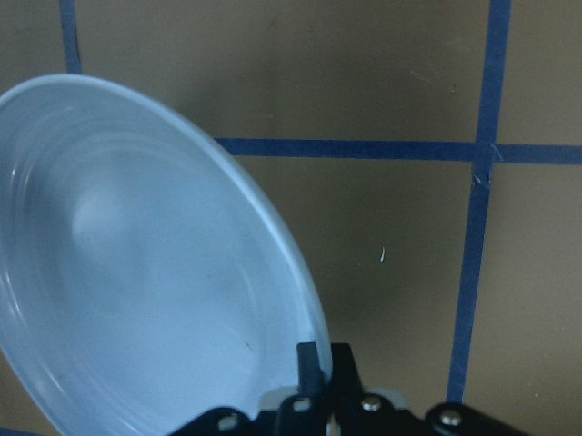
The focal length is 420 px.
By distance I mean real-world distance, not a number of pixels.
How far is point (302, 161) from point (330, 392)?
14.1 cm

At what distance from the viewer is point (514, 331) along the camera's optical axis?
0.791ft

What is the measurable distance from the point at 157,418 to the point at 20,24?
24.4 cm

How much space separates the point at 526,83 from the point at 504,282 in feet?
0.348

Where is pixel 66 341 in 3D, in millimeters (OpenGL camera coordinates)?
(-111, -61, -207)

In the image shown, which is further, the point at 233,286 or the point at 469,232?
the point at 469,232

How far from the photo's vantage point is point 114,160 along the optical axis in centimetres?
17.1

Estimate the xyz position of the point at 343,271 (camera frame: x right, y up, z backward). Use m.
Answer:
(0.030, -0.032, -0.252)

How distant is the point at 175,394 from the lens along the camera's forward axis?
19.9 cm

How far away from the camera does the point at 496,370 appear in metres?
0.249

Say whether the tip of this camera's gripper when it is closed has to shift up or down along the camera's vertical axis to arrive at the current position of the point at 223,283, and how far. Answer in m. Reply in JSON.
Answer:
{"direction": "up", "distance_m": 0.030}

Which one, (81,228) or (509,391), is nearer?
(81,228)

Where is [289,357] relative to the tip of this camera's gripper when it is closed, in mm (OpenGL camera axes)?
(-13, 2, -7)

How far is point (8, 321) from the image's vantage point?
201 millimetres

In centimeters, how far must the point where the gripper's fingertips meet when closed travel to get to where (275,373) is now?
2.4

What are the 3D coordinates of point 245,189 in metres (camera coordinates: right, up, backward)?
(-0.016, 0.010, -0.145)

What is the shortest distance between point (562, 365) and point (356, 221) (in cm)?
14.4

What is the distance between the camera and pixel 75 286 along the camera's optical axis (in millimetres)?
201

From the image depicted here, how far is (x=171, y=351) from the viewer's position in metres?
0.194

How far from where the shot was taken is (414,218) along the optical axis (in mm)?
237

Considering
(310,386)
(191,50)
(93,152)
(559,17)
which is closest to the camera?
(310,386)

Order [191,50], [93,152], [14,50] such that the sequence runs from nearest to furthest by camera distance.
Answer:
[93,152]
[191,50]
[14,50]

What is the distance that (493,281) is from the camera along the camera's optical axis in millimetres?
237

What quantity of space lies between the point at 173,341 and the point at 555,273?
0.202m

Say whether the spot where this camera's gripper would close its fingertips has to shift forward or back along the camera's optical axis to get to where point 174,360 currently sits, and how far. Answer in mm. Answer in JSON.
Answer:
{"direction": "forward", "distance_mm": 35}

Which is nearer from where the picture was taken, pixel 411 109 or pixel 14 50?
pixel 411 109

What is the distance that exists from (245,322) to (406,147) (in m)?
0.126
